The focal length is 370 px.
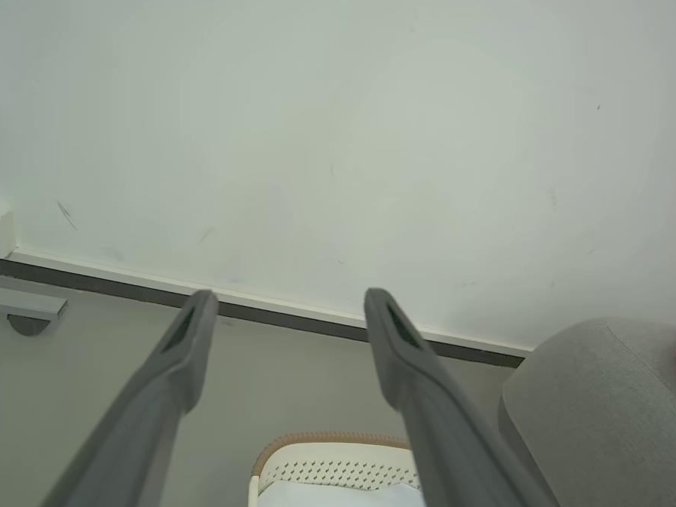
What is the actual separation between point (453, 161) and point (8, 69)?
749 mm

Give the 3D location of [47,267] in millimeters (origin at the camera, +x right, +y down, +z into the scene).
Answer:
(-582, 26, 651)

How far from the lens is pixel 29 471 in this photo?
410 mm

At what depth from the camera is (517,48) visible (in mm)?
616

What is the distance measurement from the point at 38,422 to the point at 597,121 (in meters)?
1.036

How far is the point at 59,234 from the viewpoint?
64.1cm

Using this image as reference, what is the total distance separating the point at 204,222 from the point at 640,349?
2.357 feet

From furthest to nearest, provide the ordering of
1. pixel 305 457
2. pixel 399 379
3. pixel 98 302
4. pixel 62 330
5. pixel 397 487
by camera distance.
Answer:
pixel 98 302
pixel 62 330
pixel 397 487
pixel 305 457
pixel 399 379

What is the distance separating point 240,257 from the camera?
729 mm

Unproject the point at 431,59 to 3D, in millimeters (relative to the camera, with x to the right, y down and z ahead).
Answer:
(142, -301, 602)

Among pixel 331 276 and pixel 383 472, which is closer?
pixel 383 472

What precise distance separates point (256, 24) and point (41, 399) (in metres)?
0.665

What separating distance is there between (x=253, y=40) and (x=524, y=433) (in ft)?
2.522

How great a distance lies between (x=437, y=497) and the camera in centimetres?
6.3

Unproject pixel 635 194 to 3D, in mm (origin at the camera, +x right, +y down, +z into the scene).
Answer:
(573, -114, 782)

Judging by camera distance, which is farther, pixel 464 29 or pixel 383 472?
pixel 464 29

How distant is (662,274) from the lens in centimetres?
90.2

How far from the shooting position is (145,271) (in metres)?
0.711

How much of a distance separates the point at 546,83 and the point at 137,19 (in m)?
0.646

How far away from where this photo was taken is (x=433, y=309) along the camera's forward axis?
0.875 m

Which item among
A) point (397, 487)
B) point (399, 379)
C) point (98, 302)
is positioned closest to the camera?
point (399, 379)

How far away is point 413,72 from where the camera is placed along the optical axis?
1.993 ft

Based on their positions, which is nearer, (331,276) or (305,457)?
(305,457)
